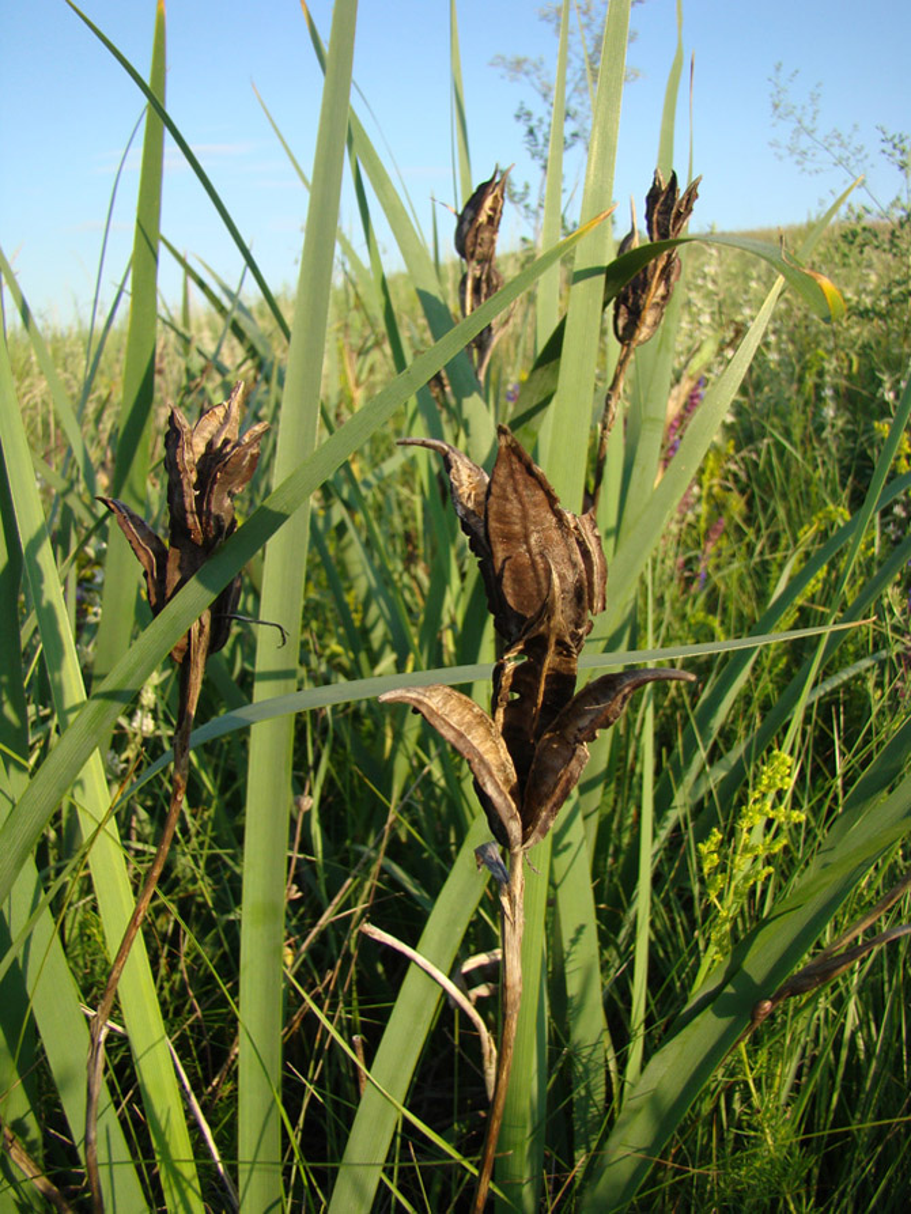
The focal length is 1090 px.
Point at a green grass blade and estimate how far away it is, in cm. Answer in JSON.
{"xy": [569, 490], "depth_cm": 32.4}
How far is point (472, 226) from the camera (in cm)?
42.0
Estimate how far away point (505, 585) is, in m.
0.22
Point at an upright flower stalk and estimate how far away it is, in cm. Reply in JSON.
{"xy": [167, 567], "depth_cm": 26.8}
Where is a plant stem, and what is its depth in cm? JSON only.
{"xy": [609, 416], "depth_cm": 40.6}
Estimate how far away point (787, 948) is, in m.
0.30
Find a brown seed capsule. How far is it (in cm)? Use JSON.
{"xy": [536, 642], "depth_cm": 22.6}
